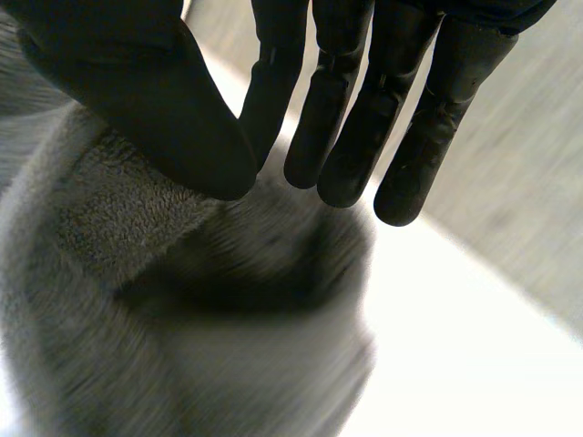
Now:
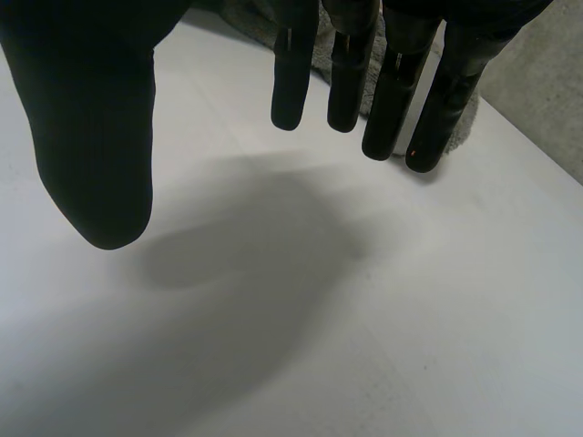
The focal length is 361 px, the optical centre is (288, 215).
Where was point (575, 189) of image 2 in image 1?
[478, 270]
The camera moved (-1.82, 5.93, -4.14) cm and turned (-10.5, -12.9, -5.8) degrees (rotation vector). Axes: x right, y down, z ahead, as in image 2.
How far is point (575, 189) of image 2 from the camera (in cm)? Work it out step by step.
Same point in image 1: (478, 270)
Lens distortion: small
Corrected for the turn = (478, 270) rotated by (10.5, 12.9, 5.8) degrees = (589, 233)
Shift in y = 233 - 189 = 44 px
Pixels from centre = 233 - 215 = 18 px
Depth = (focal length · move down - pixels from centre · move ahead) / shift = (361 · 5.93 - 18 · (-4.14)) / 44 = (2140.73 - (-74.52)) / 44 = 2215.25 / 44 = 50.3 cm
